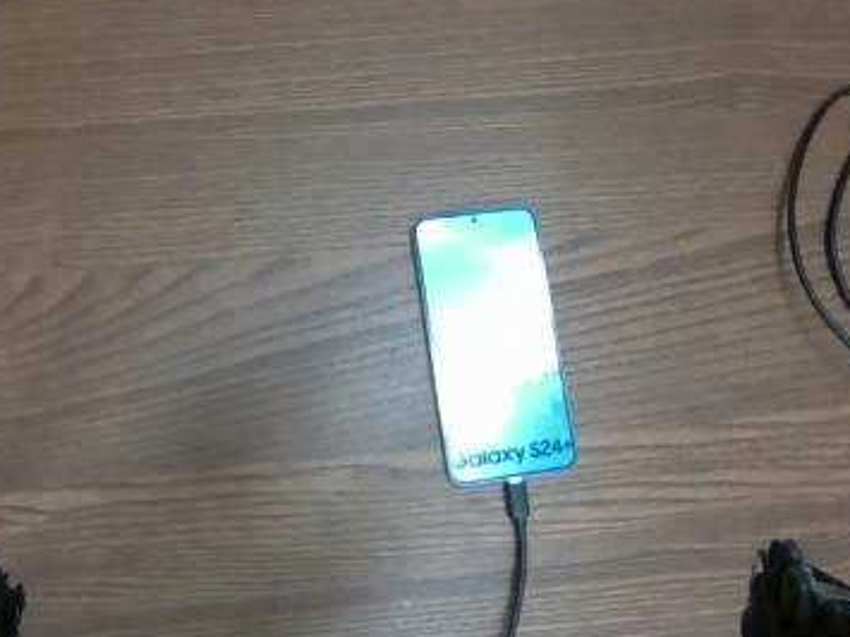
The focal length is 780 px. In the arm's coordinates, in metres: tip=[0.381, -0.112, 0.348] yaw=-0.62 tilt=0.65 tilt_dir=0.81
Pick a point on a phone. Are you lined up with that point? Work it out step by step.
Phone: at (487, 298)
Where the gripper would land if it went straight down: (319, 492)
Error right in the picture ≈ 0.096 m
Error up in the picture ≈ 0.114 m
Picture right, in the arm's axes = (cos(yaw), sin(yaw)) = (cos(-0.62), sin(-0.62)) = (0.814, -0.581)
Picture up, in the arm's axes = (-sin(yaw), cos(yaw)) = (0.581, 0.814)
Move = error right × picture right + error up × picture up = 0.096 × (0.814, -0.581) + 0.114 × (0.581, 0.814) = (0.144, 0.037) m
New position = tip + move = (0.381, -0.112) + (0.144, 0.037) = (0.525, -0.075) m
Distance to move = √(0.144² + 0.037²) = 0.149 m
Lined up (within 0.02 m)? 0.149 ≥ 0.02, so no
